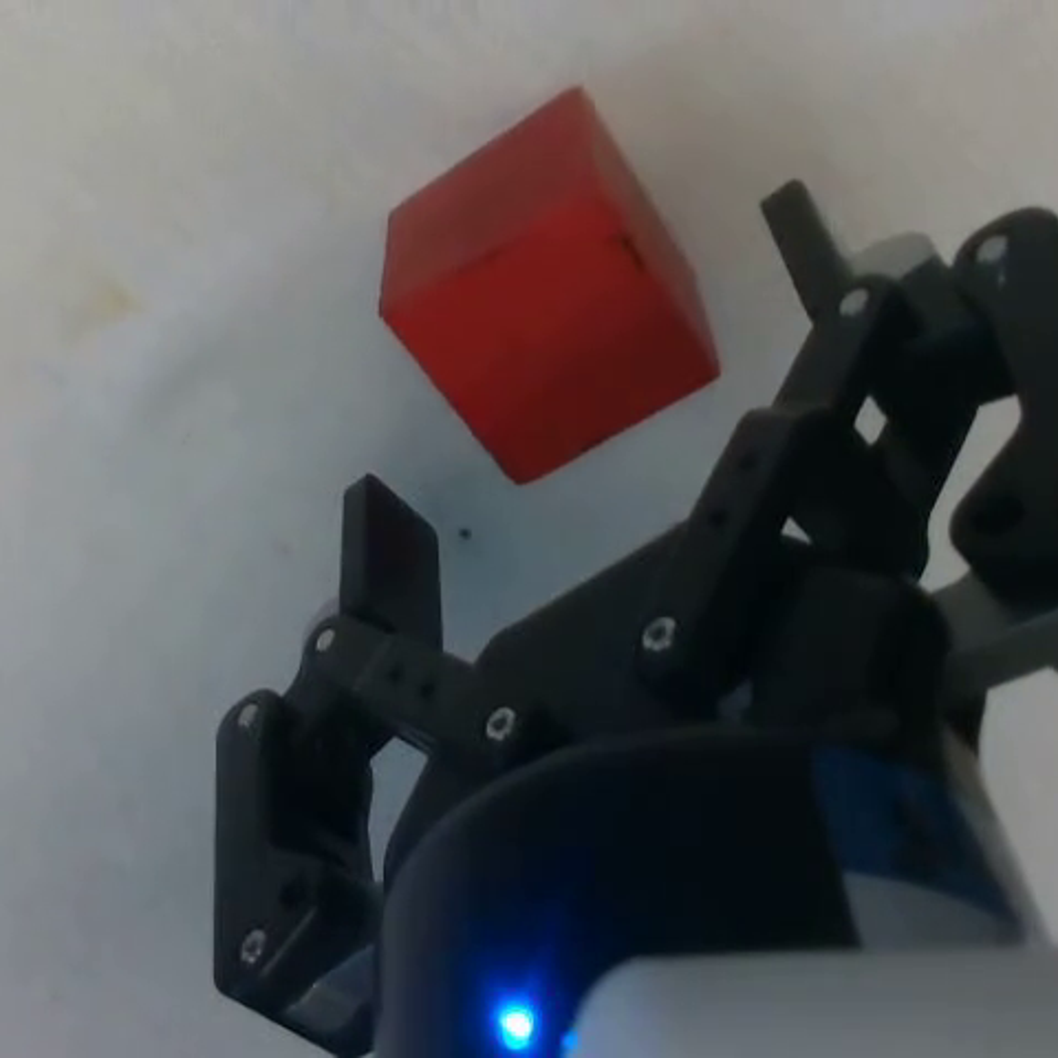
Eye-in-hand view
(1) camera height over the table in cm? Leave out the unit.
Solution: 28.3
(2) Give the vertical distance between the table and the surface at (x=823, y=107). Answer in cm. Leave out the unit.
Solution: 0.0
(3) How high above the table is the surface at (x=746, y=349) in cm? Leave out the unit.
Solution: 0.0
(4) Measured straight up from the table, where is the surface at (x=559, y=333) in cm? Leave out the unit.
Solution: 5.2
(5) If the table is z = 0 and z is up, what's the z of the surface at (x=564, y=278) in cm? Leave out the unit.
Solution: 5.3
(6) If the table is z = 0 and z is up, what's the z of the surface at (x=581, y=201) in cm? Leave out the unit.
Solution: 5.3
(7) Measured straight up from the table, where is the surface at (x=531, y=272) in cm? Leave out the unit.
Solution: 5.2
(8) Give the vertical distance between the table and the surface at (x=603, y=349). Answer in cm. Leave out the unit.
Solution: 5.1
